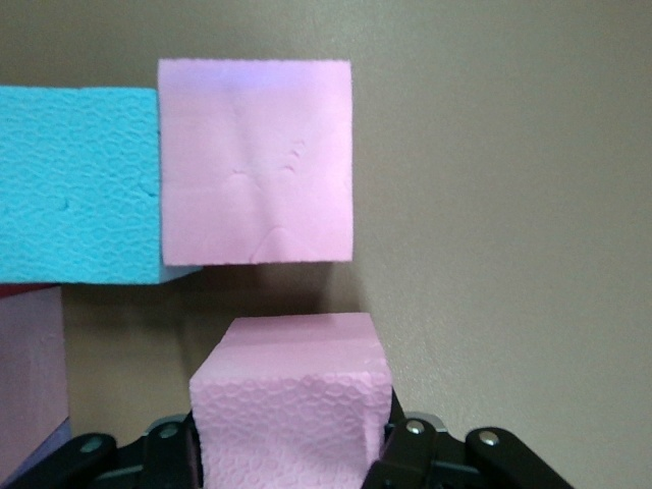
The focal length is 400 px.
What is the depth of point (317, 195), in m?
0.125
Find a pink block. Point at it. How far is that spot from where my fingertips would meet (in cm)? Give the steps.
Where the fingertips would meet: at (302, 389), depth: about 16.4 cm
Pink block: at (257, 191), depth: about 12.4 cm
Ahead = object depth - fingertip depth = 12.4 - 16.4 = -4.0 cm
Right of the fingertips: about -1.2 cm
Down from the fingertips: about -7.7 cm
Straight-line distance = sqrt(ahead^2 + right^2 + down^2) = sqrt((-4.0)^2 + (-1.2)^2 + (-7.7)^2) = 8.8 cm
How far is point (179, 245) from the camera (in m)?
0.122
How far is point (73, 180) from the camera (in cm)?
11.8
